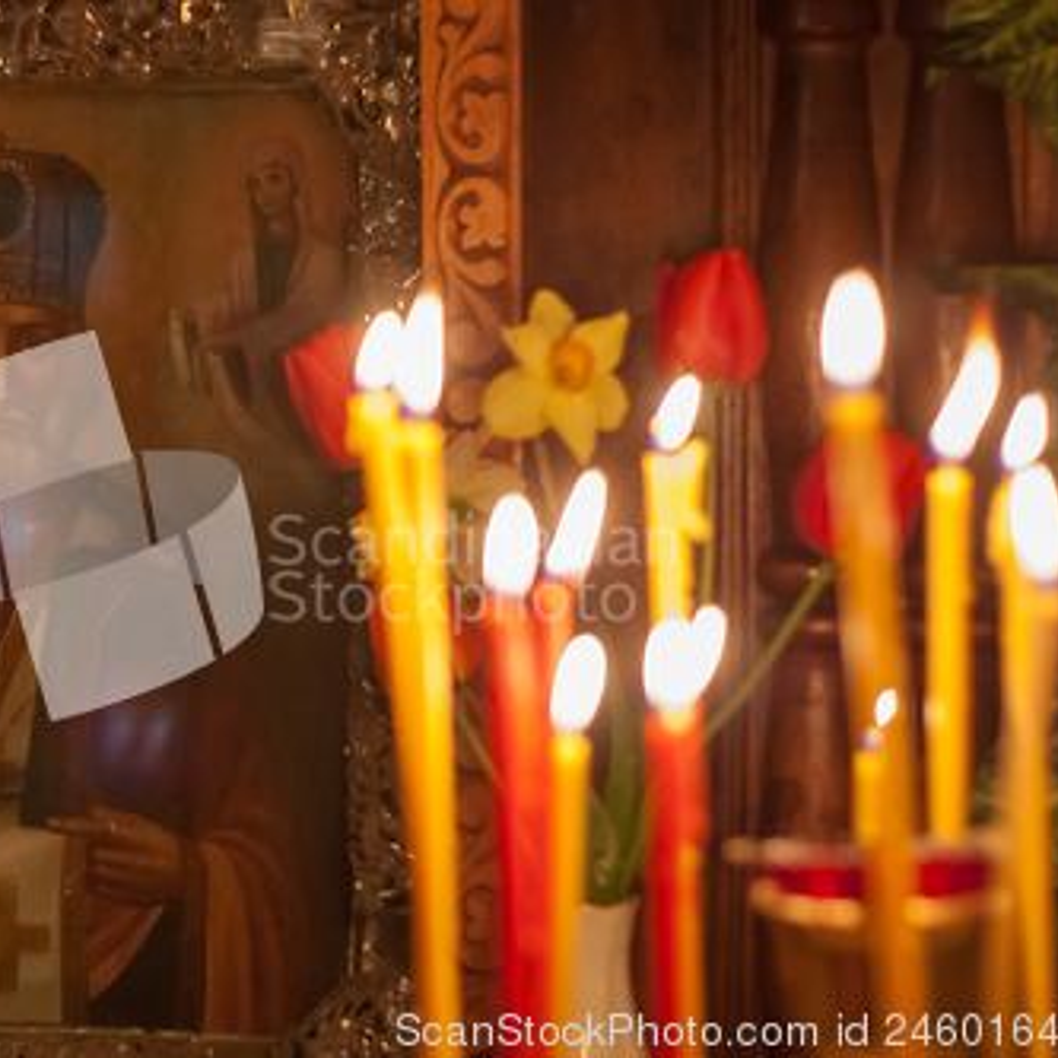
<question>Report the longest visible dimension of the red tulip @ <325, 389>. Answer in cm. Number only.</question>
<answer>5.4</answer>
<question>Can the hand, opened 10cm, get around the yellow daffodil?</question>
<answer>Yes.</answer>
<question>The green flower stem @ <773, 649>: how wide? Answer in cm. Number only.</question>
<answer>0.6</answer>
